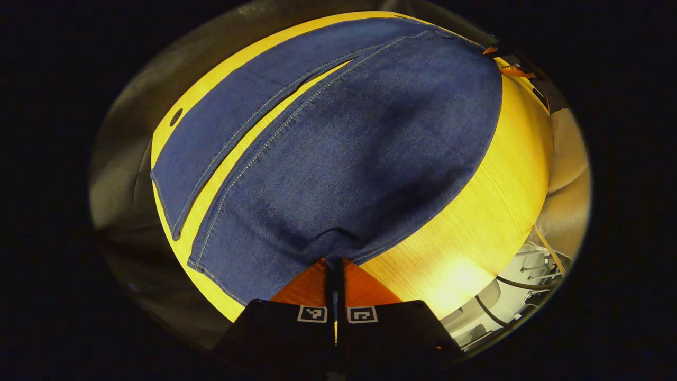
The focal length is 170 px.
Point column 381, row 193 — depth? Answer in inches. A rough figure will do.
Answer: 5 inches
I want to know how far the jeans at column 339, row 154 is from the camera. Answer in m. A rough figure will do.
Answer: 0.13 metres
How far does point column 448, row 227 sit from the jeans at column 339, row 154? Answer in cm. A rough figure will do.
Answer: 12 centimetres
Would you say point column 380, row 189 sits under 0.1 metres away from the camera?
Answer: no
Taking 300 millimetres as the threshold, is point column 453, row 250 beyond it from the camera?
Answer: no
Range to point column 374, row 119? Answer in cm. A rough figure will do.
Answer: 13 centimetres
